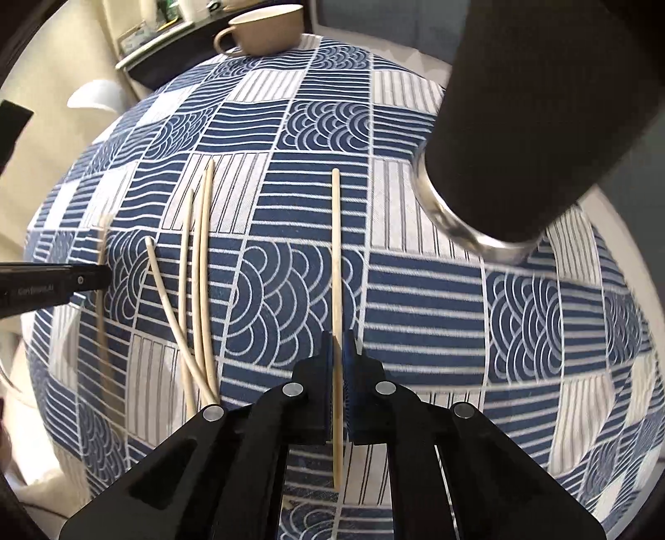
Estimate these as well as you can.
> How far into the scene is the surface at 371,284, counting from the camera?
~139 millimeters
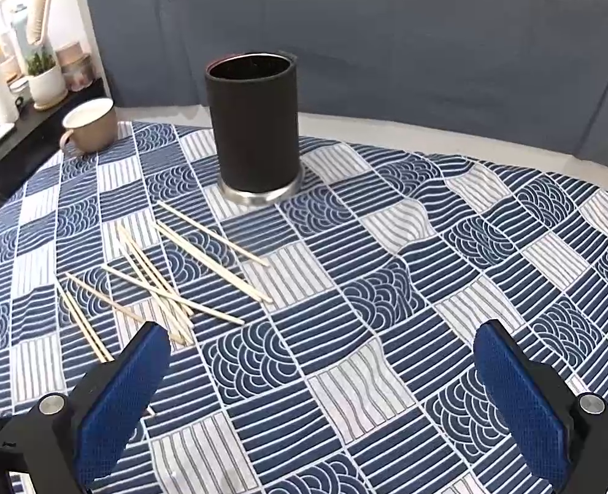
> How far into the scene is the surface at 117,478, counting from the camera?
~246 millimeters
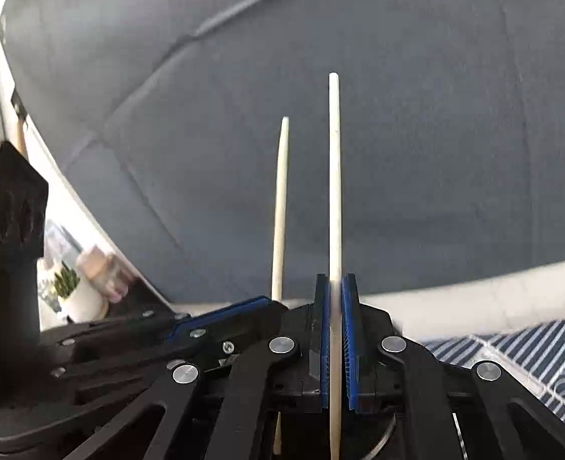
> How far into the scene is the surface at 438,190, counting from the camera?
~219 millimeters
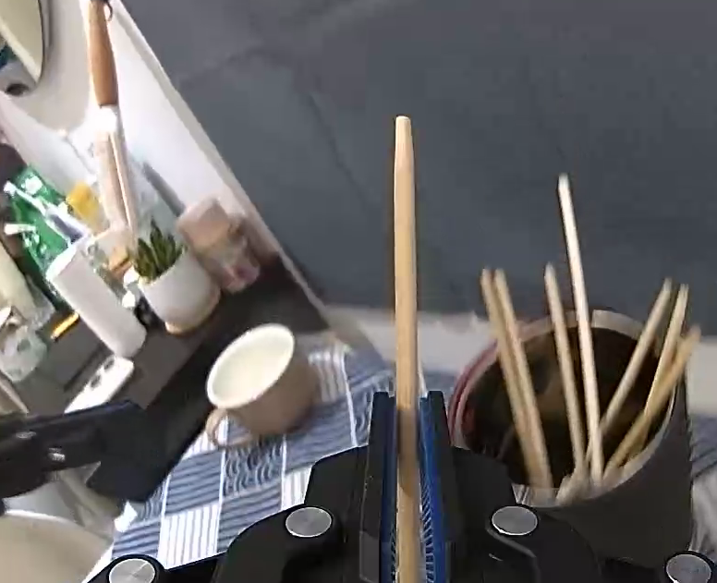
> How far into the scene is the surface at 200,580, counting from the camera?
~68 millimeters
